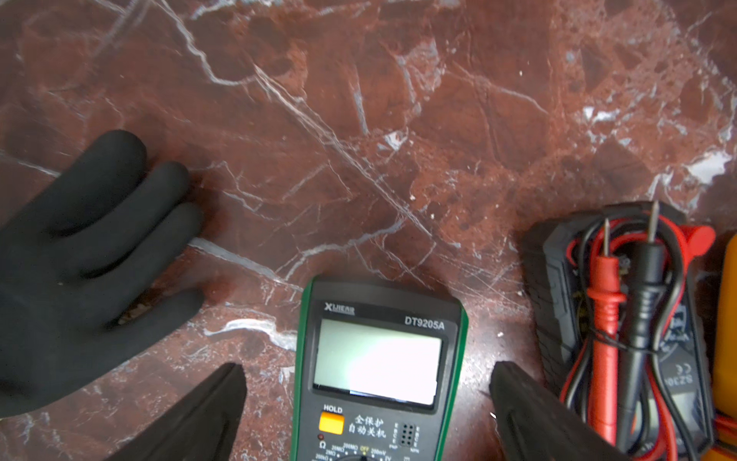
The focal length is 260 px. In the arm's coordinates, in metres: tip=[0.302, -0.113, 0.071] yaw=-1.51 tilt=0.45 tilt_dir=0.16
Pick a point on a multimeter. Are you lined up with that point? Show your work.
Multimeter: at (382, 335)
Spot straight below the gripper: (370, 333)
Gap right in the image ≈ 0.006 m
Gap up in the image ≈ 0.000 m
Image right, in the arm's axes = (cos(yaw), sin(yaw)) = (cos(-1.51), sin(-1.51)) = (0.061, -0.998)
Image up, in the arm's axes = (-sin(yaw), cos(yaw)) = (0.998, 0.061)
Move = gap right * image right + gap up * image up = 0.006 * (0.061, -0.998) + 0.000 * (0.998, 0.061) = (0.000, -0.006) m
Target = tip + move = (0.302, -0.113) + (0.000, -0.006) = (0.302, -0.119) m
Distance to move = sqrt(0.000^2 + (-0.006)^2) = 0.006 m
Lined up (within 0.02 m)? 0.006 < 0.02, so yes
